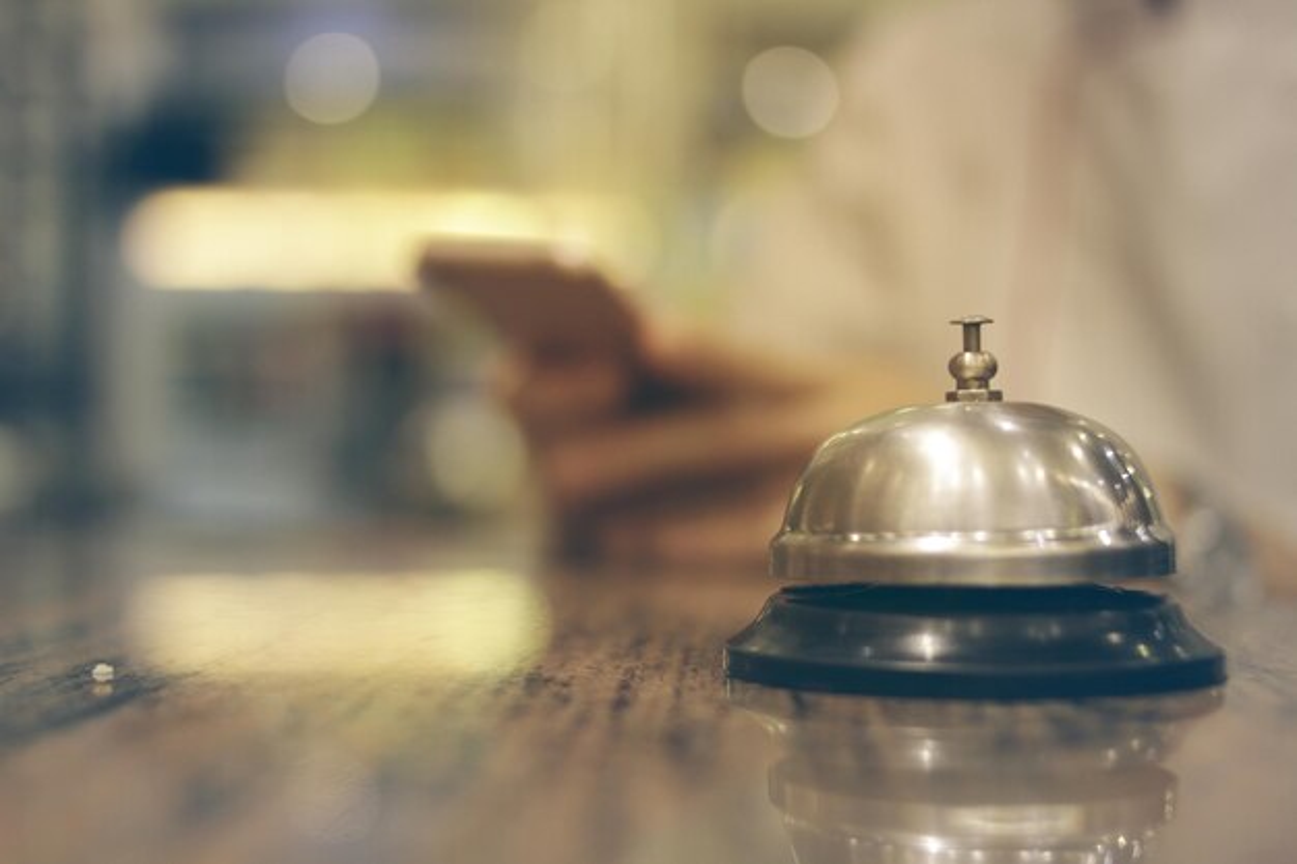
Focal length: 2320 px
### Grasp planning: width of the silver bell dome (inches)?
2.5

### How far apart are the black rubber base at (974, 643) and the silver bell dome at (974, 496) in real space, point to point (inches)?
1.0

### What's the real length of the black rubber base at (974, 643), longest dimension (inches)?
3.3

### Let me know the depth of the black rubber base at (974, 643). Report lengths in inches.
15.2

